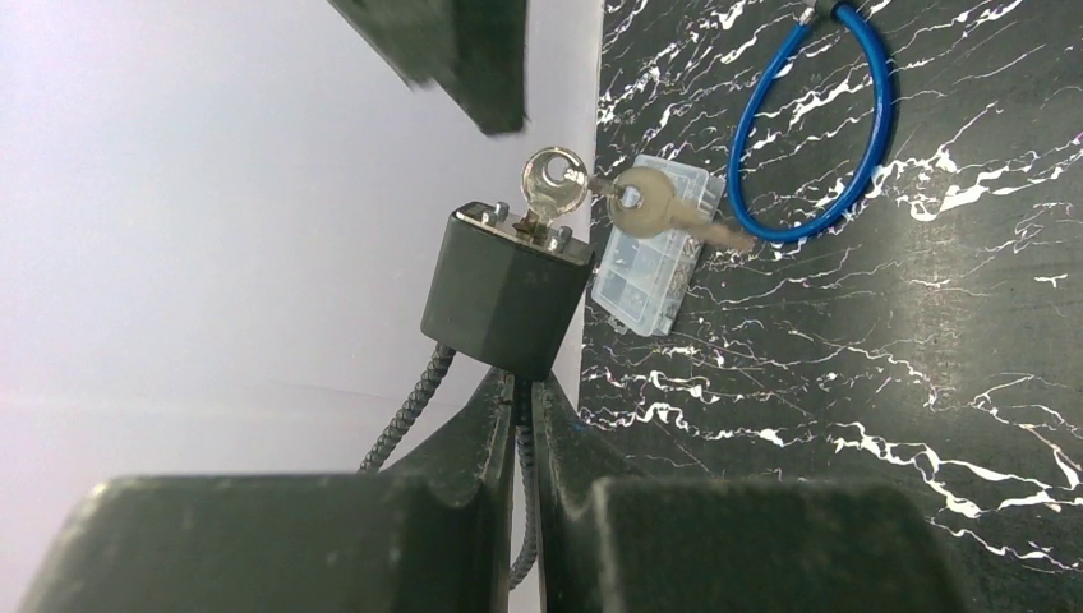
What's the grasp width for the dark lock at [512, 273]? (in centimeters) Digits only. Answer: 3.2
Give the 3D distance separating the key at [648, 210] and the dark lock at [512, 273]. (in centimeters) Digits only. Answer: 3.5
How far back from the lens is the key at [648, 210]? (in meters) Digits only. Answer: 0.127
